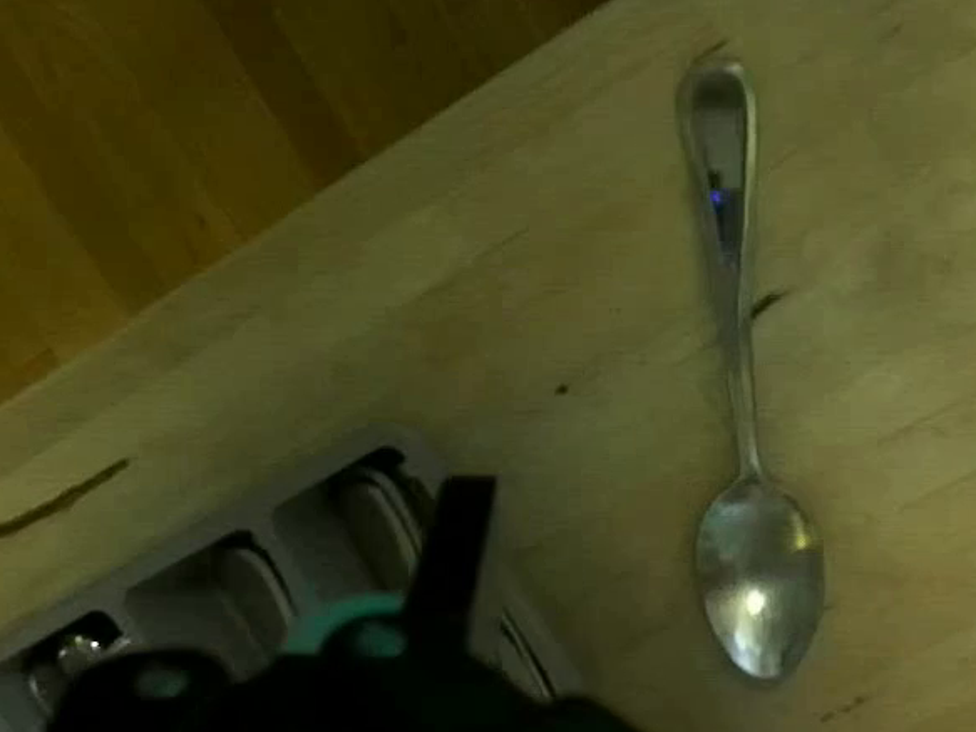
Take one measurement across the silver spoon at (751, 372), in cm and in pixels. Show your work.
Real size ≈ 19.2 cm
Opposite edges: (739, 64), (764, 679)
Size in the image = √((764 − 739)² + (679 − 64)²) = 616 px
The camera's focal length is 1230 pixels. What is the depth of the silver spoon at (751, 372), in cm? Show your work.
Depth = focal length × real size / size in the image = 1230 × 19.2 / 616 = 38.3 cm
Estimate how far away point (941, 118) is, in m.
0.364
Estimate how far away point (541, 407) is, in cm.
40.6
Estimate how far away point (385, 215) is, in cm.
39.7
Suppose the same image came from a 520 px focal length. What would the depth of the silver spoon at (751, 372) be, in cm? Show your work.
Depth = focal length × real size / size in the image = 520 × 19.2 / 616 = 16.2 cm
